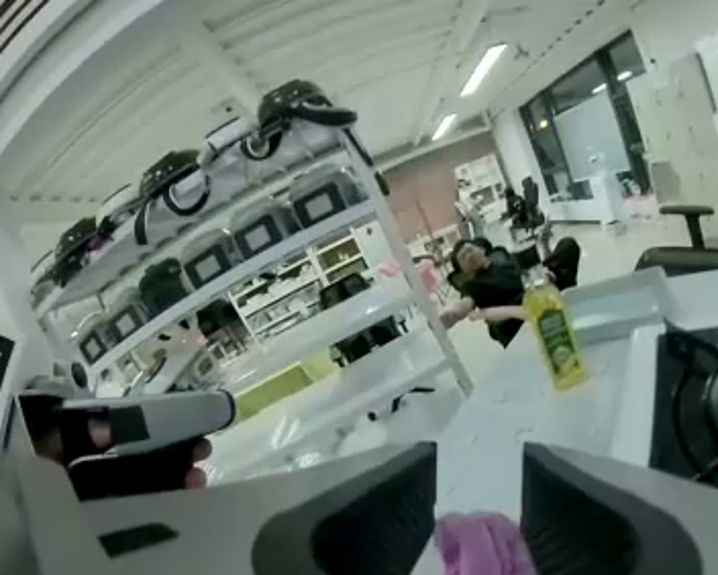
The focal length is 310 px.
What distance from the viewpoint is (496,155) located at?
197.02 inches

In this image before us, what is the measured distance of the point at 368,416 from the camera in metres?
2.423

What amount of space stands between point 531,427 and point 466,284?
1588mm

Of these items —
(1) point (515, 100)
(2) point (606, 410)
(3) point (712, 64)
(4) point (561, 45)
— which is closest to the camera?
(2) point (606, 410)

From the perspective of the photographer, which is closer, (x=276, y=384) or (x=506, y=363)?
(x=506, y=363)

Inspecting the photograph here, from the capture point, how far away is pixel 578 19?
2.353 metres

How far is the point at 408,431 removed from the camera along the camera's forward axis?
191.9 centimetres

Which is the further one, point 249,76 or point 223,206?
point 249,76

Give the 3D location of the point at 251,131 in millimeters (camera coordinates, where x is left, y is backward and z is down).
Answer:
(467, -1257, -622)

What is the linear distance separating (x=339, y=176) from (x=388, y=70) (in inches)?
95.00

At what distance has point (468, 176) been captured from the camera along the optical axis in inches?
198.25

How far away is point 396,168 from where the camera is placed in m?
5.447

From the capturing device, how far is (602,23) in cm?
216.6

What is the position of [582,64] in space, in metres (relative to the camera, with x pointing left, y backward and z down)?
(-2.803, -2.999, -3.285)

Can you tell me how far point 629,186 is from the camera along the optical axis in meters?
3.015

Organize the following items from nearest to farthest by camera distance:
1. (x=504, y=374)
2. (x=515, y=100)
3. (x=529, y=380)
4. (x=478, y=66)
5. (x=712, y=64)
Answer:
1. (x=529, y=380)
2. (x=504, y=374)
3. (x=712, y=64)
4. (x=478, y=66)
5. (x=515, y=100)

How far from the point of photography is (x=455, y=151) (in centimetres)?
515.0

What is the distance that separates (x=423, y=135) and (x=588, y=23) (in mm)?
3187

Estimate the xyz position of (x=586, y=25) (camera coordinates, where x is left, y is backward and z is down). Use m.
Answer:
(-2.370, -2.368, -3.303)

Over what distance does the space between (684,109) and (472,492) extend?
10.972 ft

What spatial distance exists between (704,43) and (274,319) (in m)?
7.567

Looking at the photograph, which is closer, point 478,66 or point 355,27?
point 355,27

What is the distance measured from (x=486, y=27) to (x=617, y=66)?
186.7 cm
